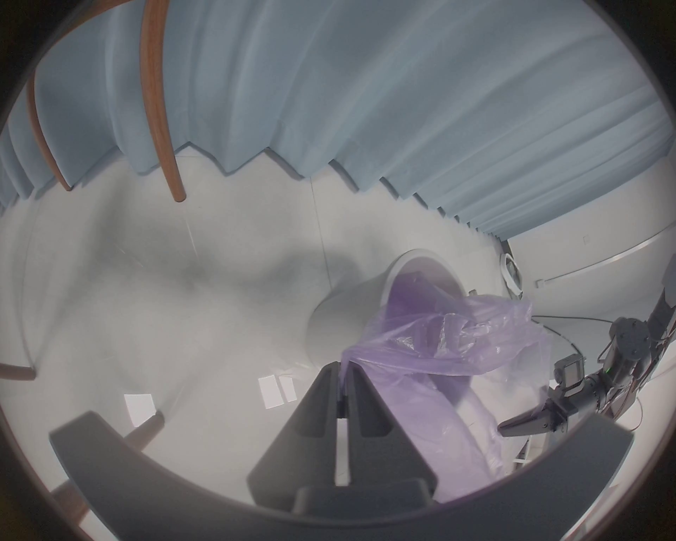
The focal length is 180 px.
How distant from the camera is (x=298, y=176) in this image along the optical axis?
45.8 centimetres

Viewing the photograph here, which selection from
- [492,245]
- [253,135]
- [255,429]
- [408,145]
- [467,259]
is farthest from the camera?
[492,245]

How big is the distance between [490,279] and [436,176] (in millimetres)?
1030

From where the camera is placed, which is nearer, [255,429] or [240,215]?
[255,429]

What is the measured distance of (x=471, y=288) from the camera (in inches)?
32.85

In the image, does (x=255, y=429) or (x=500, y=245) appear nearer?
(x=255, y=429)

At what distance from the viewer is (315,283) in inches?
15.79

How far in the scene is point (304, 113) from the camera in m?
0.29

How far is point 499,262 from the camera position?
4.571 feet

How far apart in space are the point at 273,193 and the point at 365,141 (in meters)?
0.27

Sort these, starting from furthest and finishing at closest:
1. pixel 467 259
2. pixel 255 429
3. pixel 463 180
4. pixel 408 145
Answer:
pixel 467 259 → pixel 463 180 → pixel 408 145 → pixel 255 429

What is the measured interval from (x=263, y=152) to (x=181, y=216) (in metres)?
0.27

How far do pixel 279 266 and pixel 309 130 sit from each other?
0.29m

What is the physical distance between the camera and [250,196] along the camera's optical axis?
37.3 centimetres

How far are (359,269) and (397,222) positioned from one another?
27.8 centimetres

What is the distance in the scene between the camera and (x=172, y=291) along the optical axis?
252mm

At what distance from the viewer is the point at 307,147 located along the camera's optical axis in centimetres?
35.0

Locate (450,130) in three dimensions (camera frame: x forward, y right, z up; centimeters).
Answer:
(38.8, 32.1, 40.4)

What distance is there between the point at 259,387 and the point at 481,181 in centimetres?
93.3

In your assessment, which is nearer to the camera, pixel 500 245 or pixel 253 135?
pixel 253 135

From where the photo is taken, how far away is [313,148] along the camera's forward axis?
344 millimetres

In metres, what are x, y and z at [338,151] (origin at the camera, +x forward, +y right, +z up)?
(0.463, 0.001, 0.343)

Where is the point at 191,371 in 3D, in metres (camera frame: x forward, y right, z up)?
(0.233, -0.250, -0.169)
